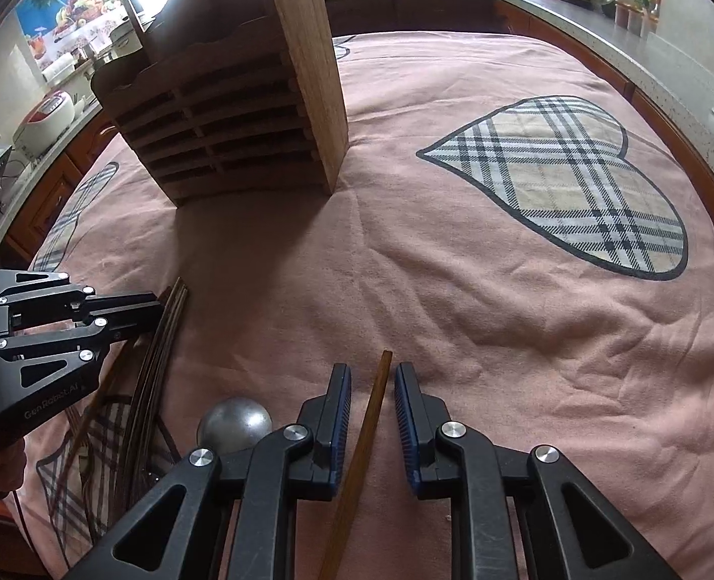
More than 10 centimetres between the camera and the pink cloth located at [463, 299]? Yep
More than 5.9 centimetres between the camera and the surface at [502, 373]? Yep
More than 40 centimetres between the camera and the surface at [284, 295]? Nope
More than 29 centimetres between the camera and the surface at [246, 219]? Nope
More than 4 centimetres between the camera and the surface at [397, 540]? Yep
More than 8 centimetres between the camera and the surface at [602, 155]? Yep
